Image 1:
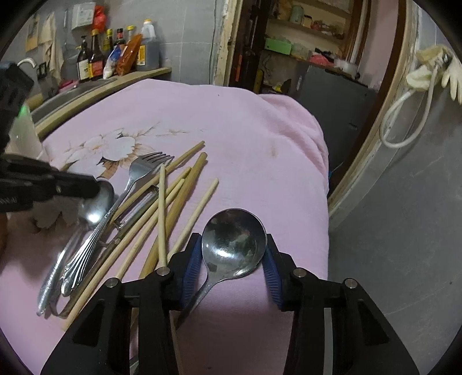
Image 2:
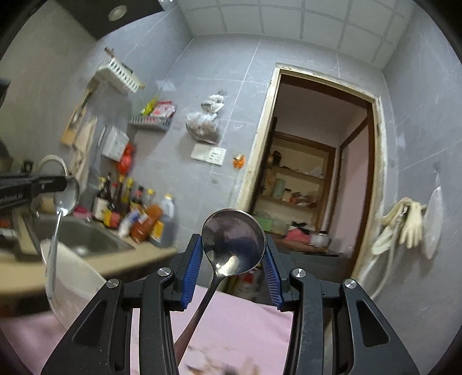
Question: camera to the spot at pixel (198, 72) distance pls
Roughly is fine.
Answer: Looks like 99 centimetres.

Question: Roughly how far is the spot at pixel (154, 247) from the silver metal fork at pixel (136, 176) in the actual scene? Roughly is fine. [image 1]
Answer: 7 centimetres or so.

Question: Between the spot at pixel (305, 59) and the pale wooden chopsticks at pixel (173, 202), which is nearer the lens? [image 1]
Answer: I'd say the pale wooden chopsticks at pixel (173, 202).

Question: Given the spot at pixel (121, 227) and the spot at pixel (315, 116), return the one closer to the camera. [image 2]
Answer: The spot at pixel (121, 227).

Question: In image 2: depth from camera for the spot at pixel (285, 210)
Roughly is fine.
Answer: It's 204 centimetres away.

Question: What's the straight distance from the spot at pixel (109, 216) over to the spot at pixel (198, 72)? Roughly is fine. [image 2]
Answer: Looks like 103 centimetres.

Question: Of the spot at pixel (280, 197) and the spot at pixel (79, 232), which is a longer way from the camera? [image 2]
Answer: I think the spot at pixel (280, 197).

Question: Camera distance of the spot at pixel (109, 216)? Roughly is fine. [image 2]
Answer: 69 centimetres, roughly.

